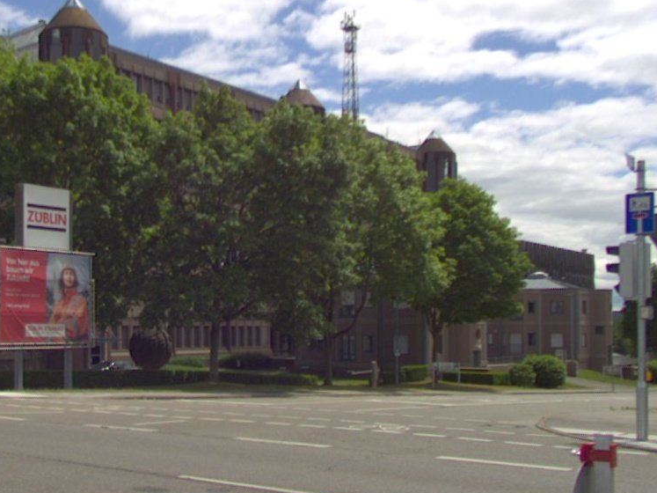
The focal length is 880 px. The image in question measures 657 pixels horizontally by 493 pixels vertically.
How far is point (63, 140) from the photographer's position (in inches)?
1244

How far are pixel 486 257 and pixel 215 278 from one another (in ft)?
68.6

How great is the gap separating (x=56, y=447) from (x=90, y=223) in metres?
21.6

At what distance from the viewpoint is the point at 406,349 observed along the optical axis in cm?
5657

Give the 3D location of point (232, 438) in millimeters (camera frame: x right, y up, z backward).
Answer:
(-1374, -2717, -12707)

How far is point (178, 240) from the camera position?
3081 centimetres

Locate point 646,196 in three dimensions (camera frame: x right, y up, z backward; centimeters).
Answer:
(481, 72, -1533)

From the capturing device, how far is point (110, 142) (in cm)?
3270

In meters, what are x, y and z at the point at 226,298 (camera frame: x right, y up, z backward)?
(-3.50, -1.69, -30.29)

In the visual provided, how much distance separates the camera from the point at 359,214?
1490 inches

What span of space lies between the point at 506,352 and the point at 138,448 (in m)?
73.7

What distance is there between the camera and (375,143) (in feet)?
141

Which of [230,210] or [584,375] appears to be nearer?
[230,210]

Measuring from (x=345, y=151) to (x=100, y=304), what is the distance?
10.7 metres

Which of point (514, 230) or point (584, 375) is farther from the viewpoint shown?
point (584, 375)

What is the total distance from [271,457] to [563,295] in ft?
241

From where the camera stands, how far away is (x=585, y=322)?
3222 inches

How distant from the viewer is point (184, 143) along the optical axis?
31.9 metres

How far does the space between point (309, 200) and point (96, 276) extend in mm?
8392

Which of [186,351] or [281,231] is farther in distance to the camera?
[186,351]

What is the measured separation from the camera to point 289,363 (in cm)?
7011

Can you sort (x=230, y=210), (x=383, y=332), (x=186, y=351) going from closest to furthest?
(x=230, y=210)
(x=383, y=332)
(x=186, y=351)

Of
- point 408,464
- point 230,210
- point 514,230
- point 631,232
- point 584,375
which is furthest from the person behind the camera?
point 584,375
